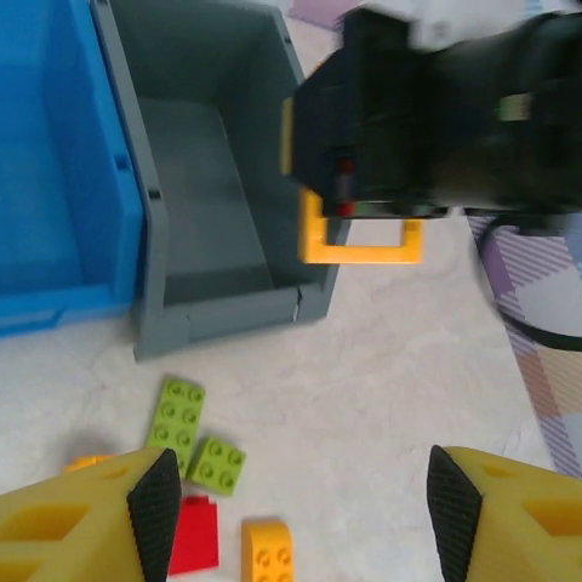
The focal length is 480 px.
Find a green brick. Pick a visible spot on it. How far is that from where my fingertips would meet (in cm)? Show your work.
Where the fingertips would meet: at (303, 472), depth ≈ 9.3 cm
Green brick: at (181, 400), depth ≈ 34.2 cm
Forward = object depth − fingertip depth = 34.2 − 9.3 = 24.9 cm
Right of the fingertips ≈ -8.6 cm
Down from the fingertips ≈ 4.3 cm
Distance = √(forward² + right² + down²) = √(24.9² + (-8.6)² + 4.3²) = 26.7 cm
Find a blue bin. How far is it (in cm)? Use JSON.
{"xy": [30, 206], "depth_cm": 33.8}
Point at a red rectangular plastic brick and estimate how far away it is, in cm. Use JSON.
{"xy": [194, 546], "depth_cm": 29.3}
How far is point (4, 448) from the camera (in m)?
0.28
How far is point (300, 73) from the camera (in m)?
0.37
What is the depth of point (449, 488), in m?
0.08
